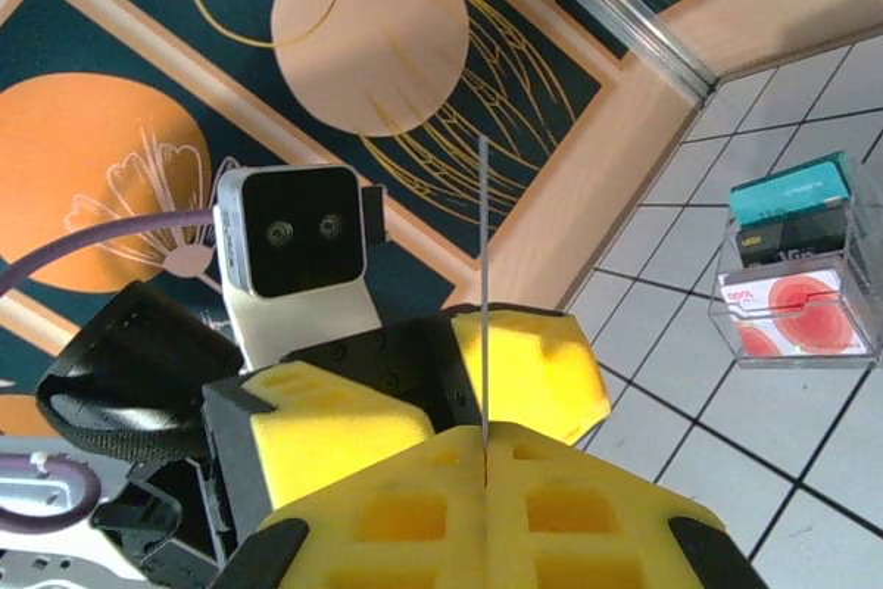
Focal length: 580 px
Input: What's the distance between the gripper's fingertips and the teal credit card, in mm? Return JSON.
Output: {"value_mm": 370}
